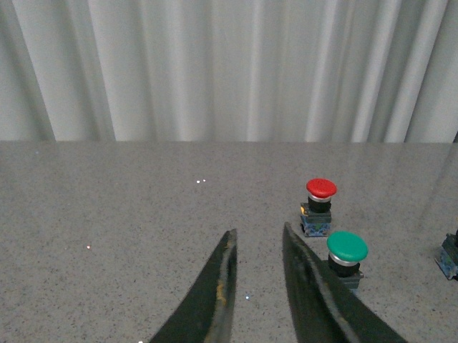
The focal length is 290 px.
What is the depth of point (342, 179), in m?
0.53
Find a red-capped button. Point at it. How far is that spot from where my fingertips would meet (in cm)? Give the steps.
Where the fingertips would meet: at (257, 227), depth ≈ 10.2 cm
Red-capped button: at (322, 189), depth ≈ 36.4 cm
Forward = object depth - fingertip depth = 36.4 - 10.2 = 26.2 cm
Right of the fingertips ≈ 10.9 cm
Down from the fingertips ≈ -0.1 cm
Total distance = √(forward² + right² + down²) = √(26.2² + 10.9² + (-0.1)²) = 28.4 cm
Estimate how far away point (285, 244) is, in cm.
9.5
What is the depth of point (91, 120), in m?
0.72
